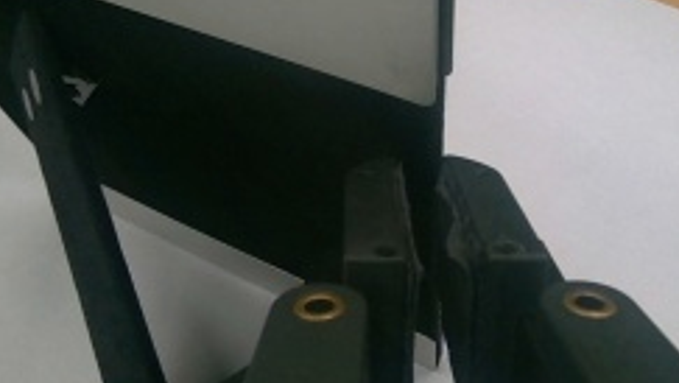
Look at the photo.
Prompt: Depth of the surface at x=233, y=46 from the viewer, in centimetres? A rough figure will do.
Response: 10

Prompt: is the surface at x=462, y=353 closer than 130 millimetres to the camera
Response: yes

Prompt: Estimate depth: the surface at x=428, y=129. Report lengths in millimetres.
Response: 93

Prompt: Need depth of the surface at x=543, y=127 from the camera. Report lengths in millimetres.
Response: 279

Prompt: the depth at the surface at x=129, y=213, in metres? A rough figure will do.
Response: 0.24

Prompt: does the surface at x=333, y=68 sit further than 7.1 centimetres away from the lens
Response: yes

